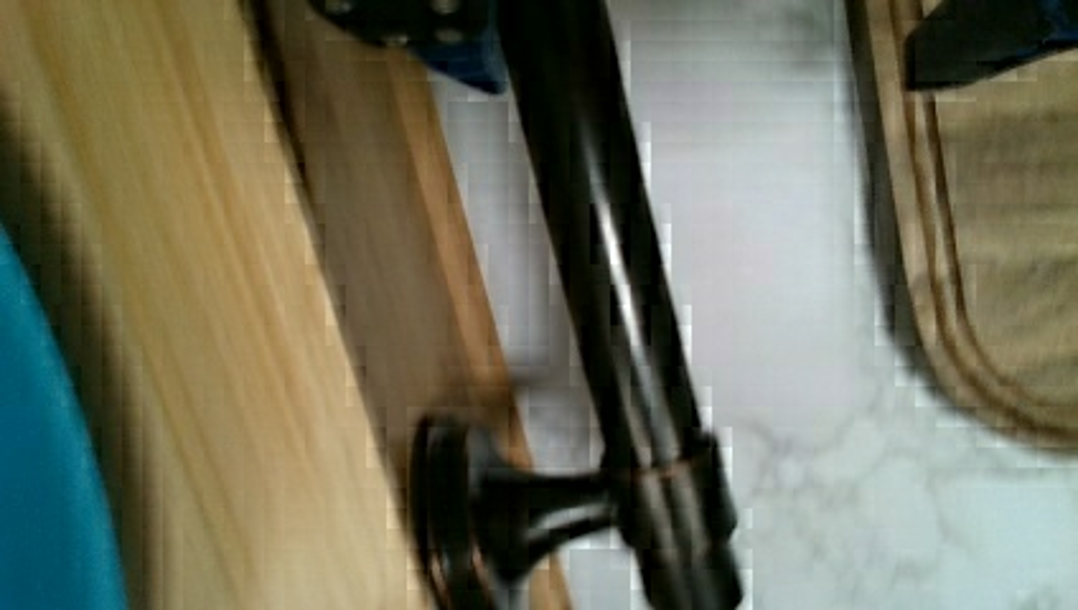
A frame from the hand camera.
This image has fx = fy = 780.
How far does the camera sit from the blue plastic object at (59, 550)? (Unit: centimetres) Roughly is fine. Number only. 10
